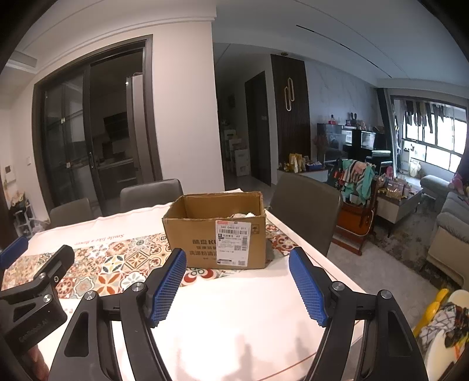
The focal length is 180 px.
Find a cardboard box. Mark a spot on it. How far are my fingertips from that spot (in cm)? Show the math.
Where the fingertips would meet: at (238, 251), depth ≈ 12.9 cm
Cardboard box: at (199, 225), depth ≈ 37.9 cm
Ahead = object depth - fingertip depth = 37.9 - 12.9 = 25.0 cm
Right of the fingertips ≈ -8.1 cm
Down from the fingertips ≈ 1.3 cm
Distance = sqrt(ahead^2 + right^2 + down^2) = sqrt(25.0^2 + (-8.1)^2 + 1.3^2) = 26.3 cm
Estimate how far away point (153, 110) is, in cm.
135.1
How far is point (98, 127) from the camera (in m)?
2.71
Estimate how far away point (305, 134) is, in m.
2.74
